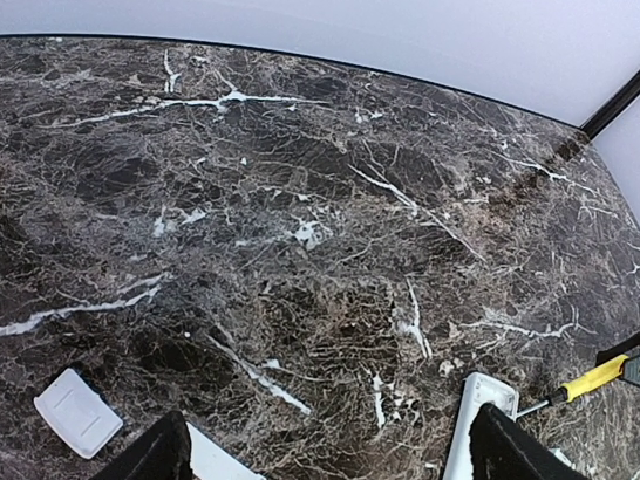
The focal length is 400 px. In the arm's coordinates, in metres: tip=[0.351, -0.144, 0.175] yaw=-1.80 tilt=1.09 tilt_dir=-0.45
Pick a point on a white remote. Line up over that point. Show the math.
White remote: pixel (482, 390)
Spot straight below the gripper: (228, 451)
Error right in the picture ≈ 0.196 m
Error up in the picture ≈ 0.046 m
Picture right, in the arm's axes = (cos(yaw), sin(yaw)) = (cos(-1.80), sin(-1.80)) = (-0.227, -0.974)
Picture up, in the arm's axes = (-sin(yaw), cos(yaw)) = (0.974, -0.227)
Move = error right × picture right + error up × picture up = 0.196 × (-0.227, -0.974) + 0.046 × (0.974, -0.227) = (0.000, -0.201) m
Goal = tip + move = (0.351, -0.144) + (0.000, -0.201) = (0.351, -0.345) m
Length of the move = √(0.000² + (-0.201)²) = 0.201 m
Lined up before moving (within 0.02 m)? 0.201 ≥ 0.02, so no
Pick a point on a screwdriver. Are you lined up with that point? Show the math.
Screwdriver: pixel (605, 372)
Spot straight below the gripper: (228, 451)
Error right in the picture ≈ 0.316 m
Error up in the picture ≈ 0.042 m
Picture right, in the arm's axes = (cos(yaw), sin(yaw)) = (cos(-1.80), sin(-1.80)) = (-0.227, -0.974)
Picture up, in the arm's axes = (-sin(yaw), cos(yaw)) = (0.974, -0.227)
Move = error right × picture right + error up × picture up = 0.316 × (-0.227, -0.974) + 0.042 × (0.974, -0.227) = (-0.031, -0.317) m
Goal = tip + move = (0.351, -0.144) + (-0.031, -0.317) = (0.320, -0.461) m
Length of the move = √((-0.031)² + (-0.317)²) = 0.319 m
Lined up (within 0.02 m)? 0.319 ≥ 0.02, so no
